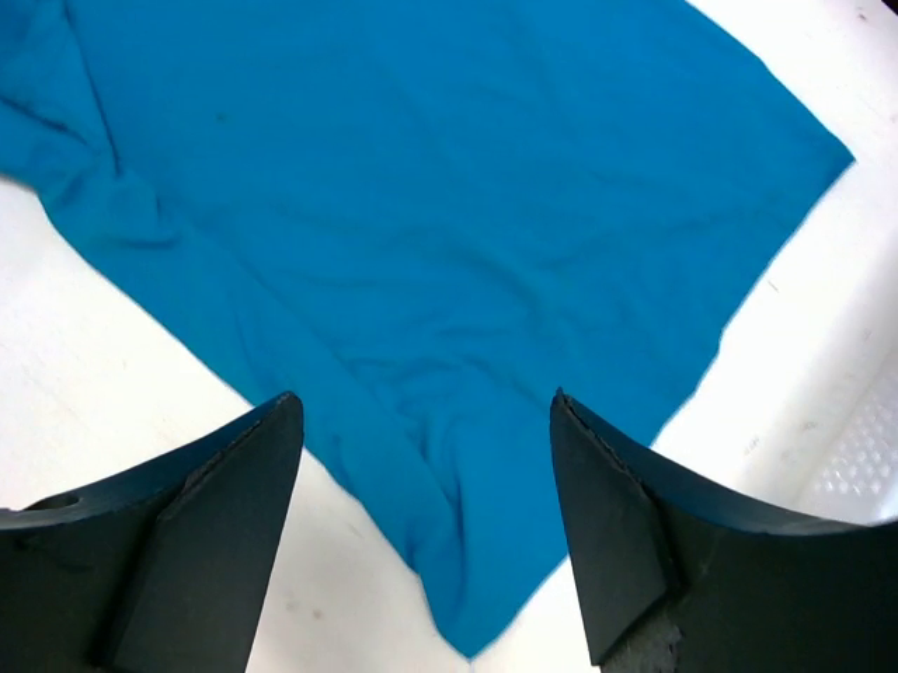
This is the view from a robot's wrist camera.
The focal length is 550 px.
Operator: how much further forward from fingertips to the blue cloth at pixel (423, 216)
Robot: About 8.1 inches.
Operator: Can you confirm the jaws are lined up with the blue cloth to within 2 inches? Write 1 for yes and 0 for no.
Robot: 0
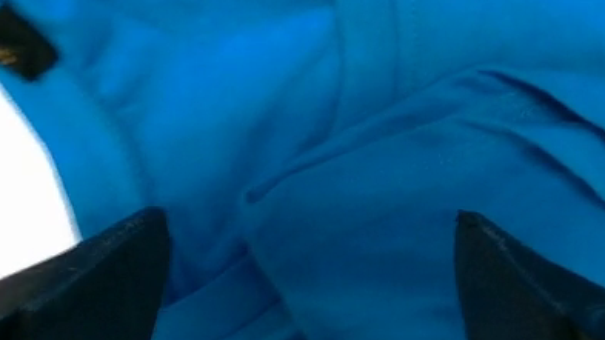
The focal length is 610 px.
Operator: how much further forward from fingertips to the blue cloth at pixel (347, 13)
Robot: About 1.7 inches.
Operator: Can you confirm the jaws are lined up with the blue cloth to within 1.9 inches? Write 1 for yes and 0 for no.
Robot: 1
